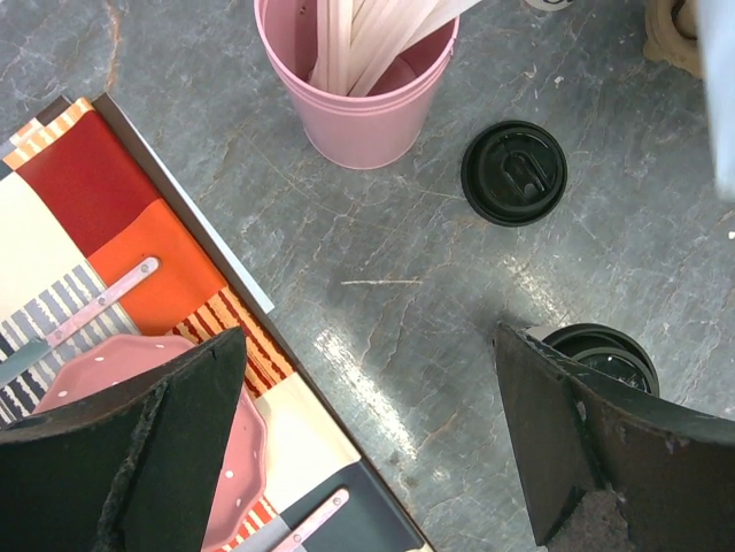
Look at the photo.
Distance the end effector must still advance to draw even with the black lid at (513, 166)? around 22.5 centimetres
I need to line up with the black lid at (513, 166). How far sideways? right by 11.7 centimetres
